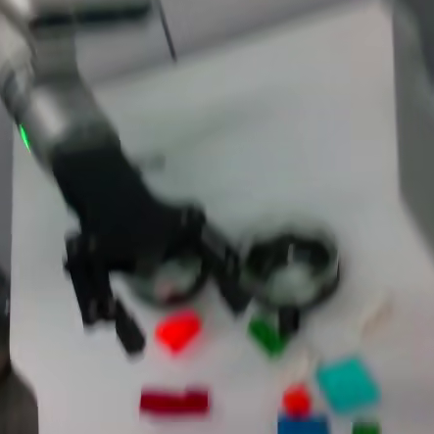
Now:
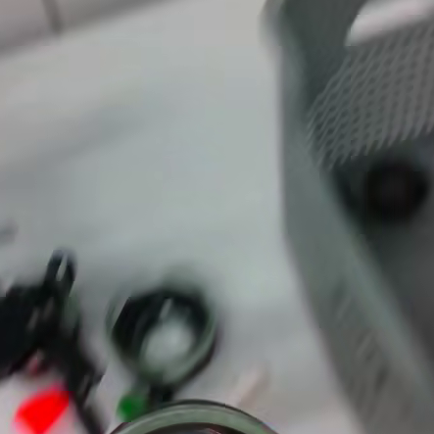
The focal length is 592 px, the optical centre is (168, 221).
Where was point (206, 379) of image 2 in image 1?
[330, 309]
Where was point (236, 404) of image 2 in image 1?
[361, 329]
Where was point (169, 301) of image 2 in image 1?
[292, 245]
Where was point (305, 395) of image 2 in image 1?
[428, 320]
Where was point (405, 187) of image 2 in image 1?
out of view
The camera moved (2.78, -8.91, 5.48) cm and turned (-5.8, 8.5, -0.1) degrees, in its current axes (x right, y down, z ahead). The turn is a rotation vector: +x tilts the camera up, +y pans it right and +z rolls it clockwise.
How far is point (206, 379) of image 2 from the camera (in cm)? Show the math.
Same point in image 1: (330, 309)
Lens distortion: small
Corrected for the turn = (330, 309) rotated by (5.8, -8.5, 0.1) degrees = (237, 247)
Parallax in y = 247 − 379 = -132 px
Pixels from centre = 247 − 221 = 26 px
Depth = (focal length × move down − pixels from centre × move ahead) / parallax = (592 × (-8.91) − 26 × 5.48) / (-132) = (-5274.72 − 142.48) / (-132) = -5417.2 / (-132) = 41.0 cm
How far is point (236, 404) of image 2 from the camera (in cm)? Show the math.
Same point in image 1: (361, 329)
Lens distortion: small
Corrected for the turn = (361, 329) rotated by (5.8, -8.5, 0.1) degrees = (266, 265)
Parallax in y = 265 − 404 = -139 px
Pixels from centre = 265 − 221 = 44 px
Depth = (focal length × move down − pixels from centre × move ahead) / parallax = (592 × (-8.91) − 44 × 5.48) / (-139) = (-5274.72 − 241.12) / (-139) = -5515.84 / (-139) = 39.7 cm
